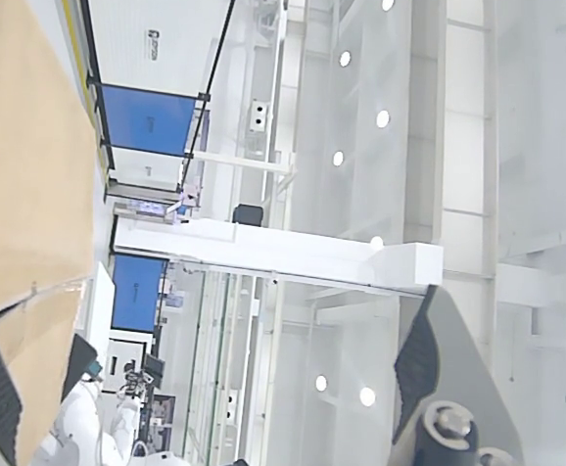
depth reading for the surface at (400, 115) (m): 6.2
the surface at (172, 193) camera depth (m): 6.1
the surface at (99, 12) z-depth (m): 3.1
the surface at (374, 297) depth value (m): 6.3
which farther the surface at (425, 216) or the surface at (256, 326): surface at (256, 326)
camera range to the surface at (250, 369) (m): 6.8
